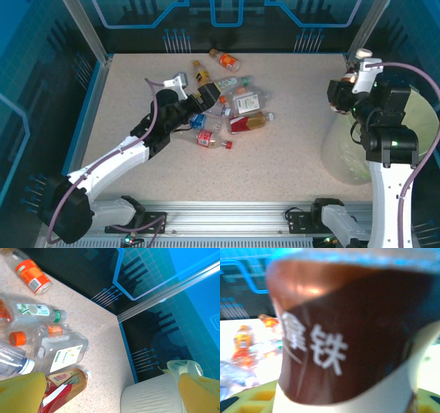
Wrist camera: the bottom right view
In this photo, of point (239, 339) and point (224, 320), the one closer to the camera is point (239, 339).
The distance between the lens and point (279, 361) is 17.8 inches.
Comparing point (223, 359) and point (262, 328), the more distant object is point (262, 328).
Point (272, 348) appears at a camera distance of 21.0 inches.
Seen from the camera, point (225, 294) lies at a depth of 24.8 inches.
